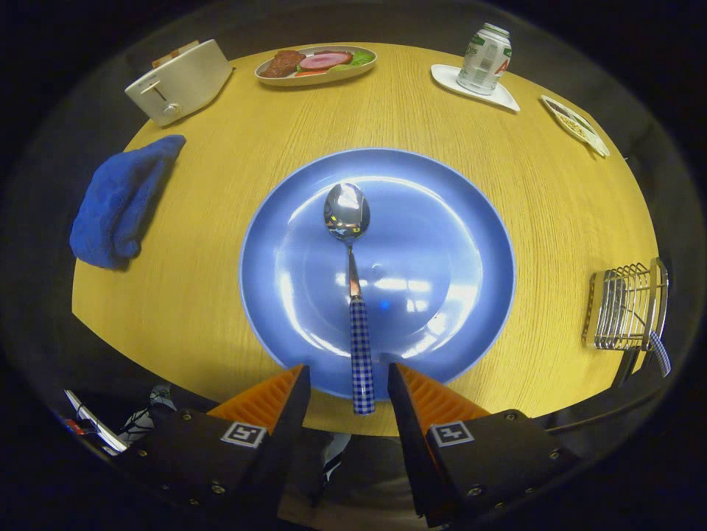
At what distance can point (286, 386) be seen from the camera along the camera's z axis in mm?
112

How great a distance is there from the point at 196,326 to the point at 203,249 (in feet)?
0.283

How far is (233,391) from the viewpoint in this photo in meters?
0.178

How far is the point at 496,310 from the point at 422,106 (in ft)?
0.896

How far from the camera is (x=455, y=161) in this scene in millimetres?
207

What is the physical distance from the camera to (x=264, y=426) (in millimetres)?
72

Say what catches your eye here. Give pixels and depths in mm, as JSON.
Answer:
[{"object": "blue plate", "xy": [465, 221], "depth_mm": 182}, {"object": "round wooden table", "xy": [208, 296], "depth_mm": 196}]

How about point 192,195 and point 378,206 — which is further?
point 192,195

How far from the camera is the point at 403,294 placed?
0.592 feet

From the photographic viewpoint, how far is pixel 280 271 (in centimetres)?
18.4

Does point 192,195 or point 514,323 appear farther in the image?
point 192,195

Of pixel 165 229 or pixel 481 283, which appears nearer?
pixel 481 283

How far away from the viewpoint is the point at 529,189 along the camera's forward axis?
19.7 centimetres

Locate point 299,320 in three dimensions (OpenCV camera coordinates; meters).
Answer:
(-0.041, 0.048, 0.177)

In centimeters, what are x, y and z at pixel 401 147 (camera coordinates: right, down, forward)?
(4.7, -13.6, 21.2)

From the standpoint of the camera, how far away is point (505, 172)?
7.95 inches

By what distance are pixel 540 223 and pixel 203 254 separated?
33.9 centimetres

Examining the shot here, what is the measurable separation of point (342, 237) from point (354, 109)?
0.631ft
